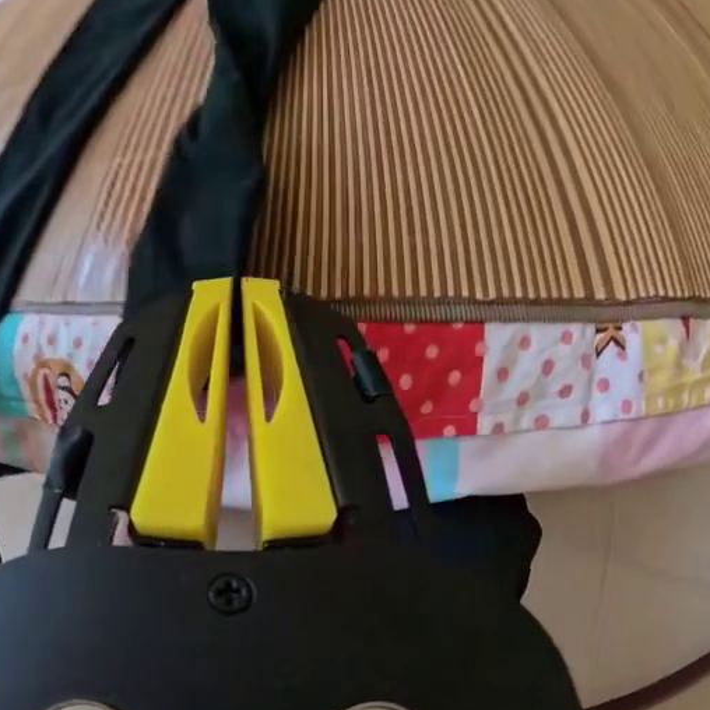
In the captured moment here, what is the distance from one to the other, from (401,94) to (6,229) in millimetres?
445

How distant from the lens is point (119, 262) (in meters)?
0.290

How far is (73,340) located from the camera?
0.905 ft

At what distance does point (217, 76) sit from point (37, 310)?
0.294 metres

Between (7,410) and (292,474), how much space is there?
400 millimetres

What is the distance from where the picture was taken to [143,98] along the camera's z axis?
344 millimetres

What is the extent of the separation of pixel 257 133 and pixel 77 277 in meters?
0.220

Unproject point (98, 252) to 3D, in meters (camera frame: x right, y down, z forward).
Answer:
(-0.230, -0.091, 0.294)

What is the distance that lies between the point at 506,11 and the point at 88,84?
1.814 feet

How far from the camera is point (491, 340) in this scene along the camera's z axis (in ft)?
0.901

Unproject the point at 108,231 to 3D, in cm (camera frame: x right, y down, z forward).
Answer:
(-22.4, -11.2, 29.9)

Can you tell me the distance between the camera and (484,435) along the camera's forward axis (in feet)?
0.910

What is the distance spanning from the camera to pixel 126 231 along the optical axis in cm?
29.8

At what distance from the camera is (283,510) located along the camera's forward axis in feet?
0.215

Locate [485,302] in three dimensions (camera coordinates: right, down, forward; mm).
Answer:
(93, -34, 276)

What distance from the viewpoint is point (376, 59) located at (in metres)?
0.337

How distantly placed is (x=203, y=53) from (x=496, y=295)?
42.4 cm

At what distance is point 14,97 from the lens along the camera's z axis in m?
0.359
